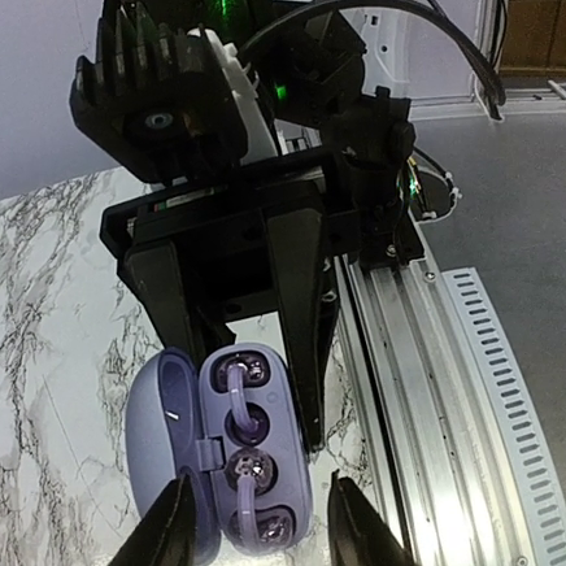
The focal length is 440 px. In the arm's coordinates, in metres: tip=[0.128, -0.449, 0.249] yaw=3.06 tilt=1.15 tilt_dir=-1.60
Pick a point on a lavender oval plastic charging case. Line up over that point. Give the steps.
Lavender oval plastic charging case: at (251, 479)
Spot straight below the gripper: (271, 511)
Gap right in the picture ~ -0.005 m
Gap up in the picture ~ 0.009 m
Picture right, in the arm's axes = (cos(yaw), sin(yaw)) = (cos(3.06), sin(3.06)) = (-0.997, 0.082)
Picture up, in the arm's axes = (-sin(yaw), cos(yaw)) = (-0.082, -0.997)
Move = gap right * picture right + gap up * picture up = -0.005 * (-0.997, 0.082) + 0.009 * (-0.082, -0.997) = (0.004, -0.009) m
Goal = tip + move = (0.128, -0.449) + (0.004, -0.009) = (0.132, -0.458) m
Distance to move = sqrt(0.004**2 + (-0.009)**2) = 0.010 m
Lined up to begin with (within 0.02 m)? 0.010 < 0.02, so yes
